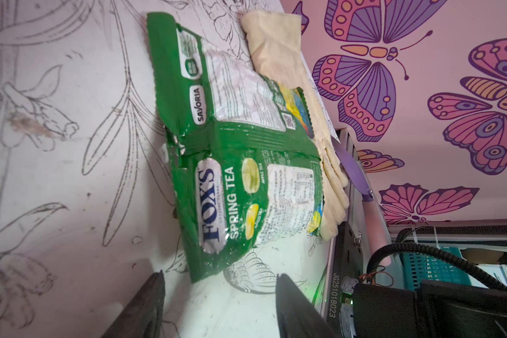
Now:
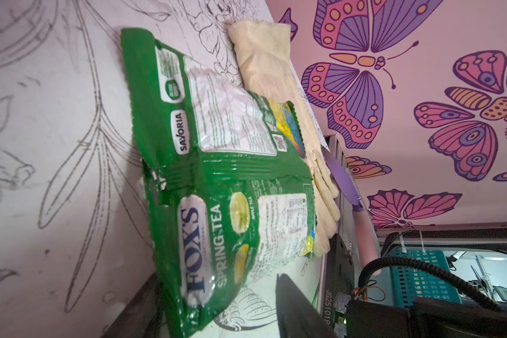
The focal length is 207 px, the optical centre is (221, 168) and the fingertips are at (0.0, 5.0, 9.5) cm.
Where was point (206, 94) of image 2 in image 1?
[221, 71]
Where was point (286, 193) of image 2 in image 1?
[294, 166]
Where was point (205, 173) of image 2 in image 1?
[220, 139]
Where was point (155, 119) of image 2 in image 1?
[176, 92]
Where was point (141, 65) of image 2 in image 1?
[164, 44]
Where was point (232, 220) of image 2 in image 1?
[244, 181]
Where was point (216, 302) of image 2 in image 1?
[229, 252]
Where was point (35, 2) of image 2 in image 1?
out of view
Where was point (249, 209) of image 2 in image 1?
[259, 174]
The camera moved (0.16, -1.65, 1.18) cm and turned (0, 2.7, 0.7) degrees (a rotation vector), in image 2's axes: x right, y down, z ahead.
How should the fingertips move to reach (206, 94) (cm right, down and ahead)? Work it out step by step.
Match in image 1: (221, 71)
Lens distortion: small, but non-square pixels can throw off triangulation
Depth by eye ~ 11.3 cm
Right of the camera ~ -0.8 cm
Down from the camera ~ -3.8 cm
Offset = (right, down, depth) - fingertips = (-0.8, -3.8, 11.3) - (0.0, 5.0, 9.5) = (-0.8, -8.8, 1.8) cm
Is that point where the fingertips would close? no
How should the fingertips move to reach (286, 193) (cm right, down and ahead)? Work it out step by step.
Match in image 1: (294, 166)
Lens distortion: small
With the camera's turn undone = (294, 166) rotated by (0, -2.7, -0.7) degrees = (283, 165)
Shift in y = 165 - 193 = -28 px
Pixels from centre = 165 - 168 = -3 px
Depth = (focal length * move down - pixels from centre * move ahead) / shift = (207 * (-1.65) - (-3) * 1.18) / (-28) = (-341.55 - (-3.54)) / (-28) = -338.01 / (-28) = 12.1 cm
Right of the camera = (x - centre x) * depth / focal length = (286 - 221) * 12.1 / 207 = 3.8 cm
Down from the camera = (y - centre y) * depth / focal length = (193 - 168) * 12.1 / 207 = 1.5 cm
Offset = (right, down, depth) - fingertips = (3.8, 1.5, 12.1) - (0.0, 5.0, 9.5) = (3.8, -3.5, 2.6) cm
Is that point where the fingertips would close? no
